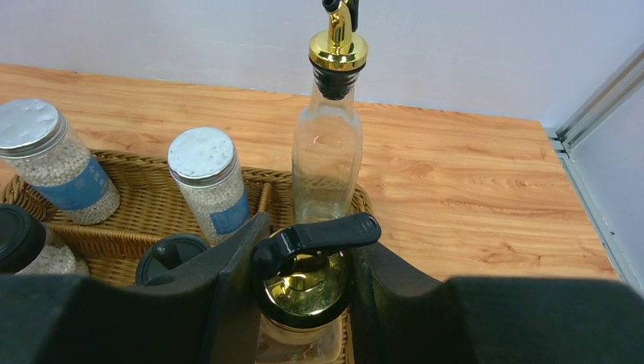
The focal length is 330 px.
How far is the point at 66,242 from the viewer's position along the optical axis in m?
0.341

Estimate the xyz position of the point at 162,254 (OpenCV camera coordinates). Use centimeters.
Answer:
(-11.1, 5.3, 23.0)

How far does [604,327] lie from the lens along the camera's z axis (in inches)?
1.19

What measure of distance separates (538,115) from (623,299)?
0.677m

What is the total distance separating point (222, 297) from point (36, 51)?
2.194 feet

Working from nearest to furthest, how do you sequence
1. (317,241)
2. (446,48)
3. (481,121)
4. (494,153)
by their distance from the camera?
(317,241)
(446,48)
(494,153)
(481,121)

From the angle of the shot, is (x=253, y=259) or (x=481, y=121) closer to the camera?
(x=253, y=259)

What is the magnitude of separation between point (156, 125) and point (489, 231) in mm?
510

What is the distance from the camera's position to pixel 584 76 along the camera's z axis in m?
0.519

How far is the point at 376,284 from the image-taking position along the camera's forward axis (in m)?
0.074

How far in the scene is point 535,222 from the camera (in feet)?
1.513

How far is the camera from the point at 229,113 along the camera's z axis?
529 millimetres

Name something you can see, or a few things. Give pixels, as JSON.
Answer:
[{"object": "tall clear gold-topped bottle", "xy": [304, 296]}]

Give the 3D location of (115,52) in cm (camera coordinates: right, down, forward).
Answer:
(-32.7, -20.5, 51.9)

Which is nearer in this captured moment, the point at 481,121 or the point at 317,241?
the point at 317,241

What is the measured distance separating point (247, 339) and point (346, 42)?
160 mm

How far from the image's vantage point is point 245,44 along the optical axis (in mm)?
500

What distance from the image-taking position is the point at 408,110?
57.5 cm
